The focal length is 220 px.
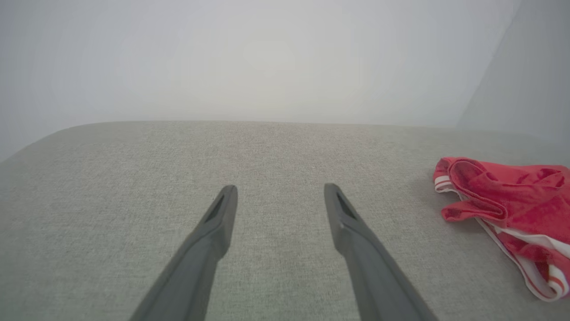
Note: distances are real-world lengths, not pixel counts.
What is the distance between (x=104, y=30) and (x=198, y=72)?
198mm

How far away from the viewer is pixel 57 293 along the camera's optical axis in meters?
0.145

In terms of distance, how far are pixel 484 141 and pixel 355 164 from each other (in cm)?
28.5

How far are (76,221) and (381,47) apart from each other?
63.0 cm

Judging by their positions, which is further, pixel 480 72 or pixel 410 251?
pixel 480 72

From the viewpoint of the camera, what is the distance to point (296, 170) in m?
0.268

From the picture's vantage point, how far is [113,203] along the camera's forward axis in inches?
8.52

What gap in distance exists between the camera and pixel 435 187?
9.74 inches

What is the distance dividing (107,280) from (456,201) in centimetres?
33.6

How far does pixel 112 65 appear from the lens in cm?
46.7

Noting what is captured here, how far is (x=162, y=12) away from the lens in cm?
42.8

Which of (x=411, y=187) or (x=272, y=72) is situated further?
(x=272, y=72)

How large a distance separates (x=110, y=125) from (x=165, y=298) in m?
0.438

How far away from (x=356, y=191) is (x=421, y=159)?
133 mm

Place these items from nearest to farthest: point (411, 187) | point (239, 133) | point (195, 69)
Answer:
1. point (411, 187)
2. point (239, 133)
3. point (195, 69)

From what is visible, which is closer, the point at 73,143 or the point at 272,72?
the point at 73,143

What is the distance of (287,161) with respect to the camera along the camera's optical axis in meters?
0.285

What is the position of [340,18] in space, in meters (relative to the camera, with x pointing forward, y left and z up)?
(0.476, -0.124, 0.297)

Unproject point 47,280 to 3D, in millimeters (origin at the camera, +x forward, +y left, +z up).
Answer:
(152, 179, -96)

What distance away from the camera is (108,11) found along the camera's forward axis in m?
0.414

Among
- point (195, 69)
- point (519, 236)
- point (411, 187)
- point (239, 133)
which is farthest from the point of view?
point (195, 69)

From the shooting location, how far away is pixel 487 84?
61.7 centimetres

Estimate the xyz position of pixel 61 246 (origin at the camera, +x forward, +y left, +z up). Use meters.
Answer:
(0.175, 0.191, -0.080)
